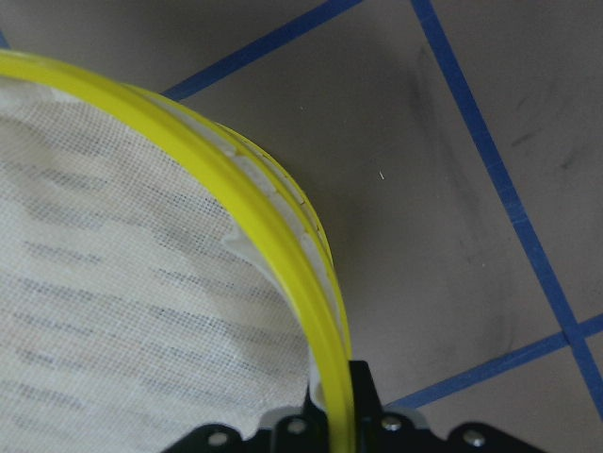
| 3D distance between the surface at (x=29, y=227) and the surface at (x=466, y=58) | 0.24 meters |
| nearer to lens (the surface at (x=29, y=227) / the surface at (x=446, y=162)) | The surface at (x=29, y=227) |
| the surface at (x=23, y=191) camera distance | 0.16 meters |
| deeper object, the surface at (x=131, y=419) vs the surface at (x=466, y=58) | The surface at (x=466, y=58) |
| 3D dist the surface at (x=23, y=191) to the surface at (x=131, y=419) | 0.10 meters |
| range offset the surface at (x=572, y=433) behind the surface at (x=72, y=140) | 0.12 meters |
